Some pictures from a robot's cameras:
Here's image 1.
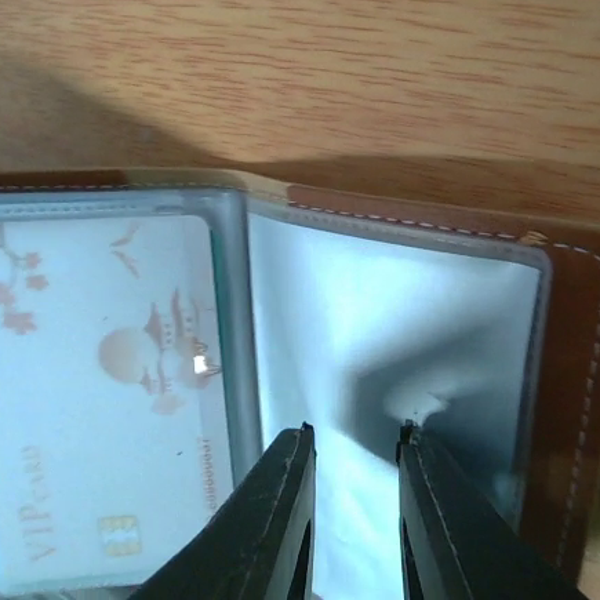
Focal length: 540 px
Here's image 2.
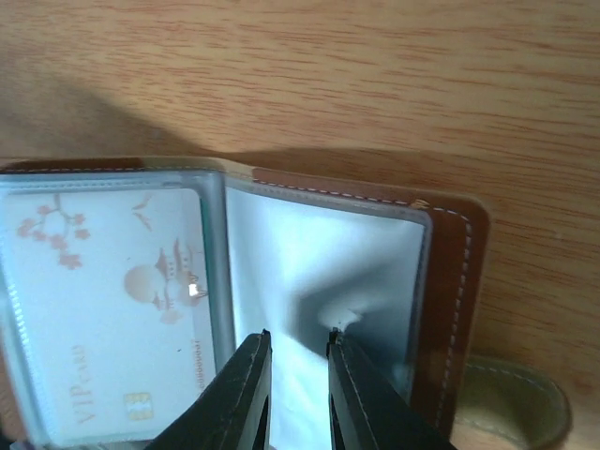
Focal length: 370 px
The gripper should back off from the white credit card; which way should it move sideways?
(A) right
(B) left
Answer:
A
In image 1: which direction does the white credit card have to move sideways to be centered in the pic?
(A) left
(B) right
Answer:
B
